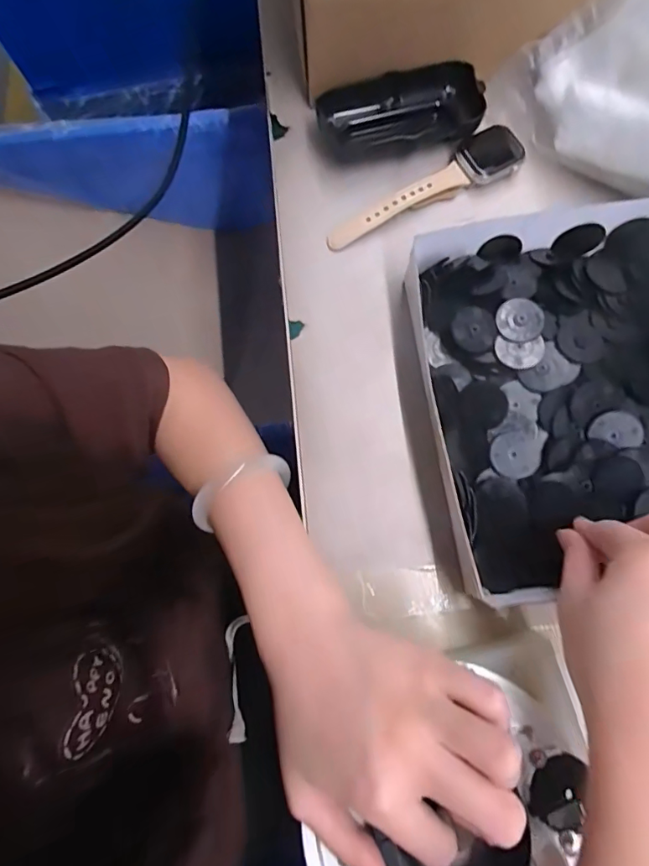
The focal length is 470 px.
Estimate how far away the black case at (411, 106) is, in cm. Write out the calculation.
Edges: (317, 129), (484, 94)
Physical span: about 11.8 cm
Span in the image = sqrt((484 - 317)^2 + (129 - 94)^2) = 171 px
Distance from the camera = focal length * physical span / span in the image = 470 * 11.8 / 171 = 32.4 cm
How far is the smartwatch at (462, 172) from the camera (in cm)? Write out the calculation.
Edges: (327, 238), (519, 141)
Physical span: about 14.7 cm
Span in the image = sqrt((519 - 327)^2 + (238 - 141)^2) = 215 px
Distance from the camera = focal length * physical span / span in the image = 470 * 14.7 / 215 = 32.1 cm
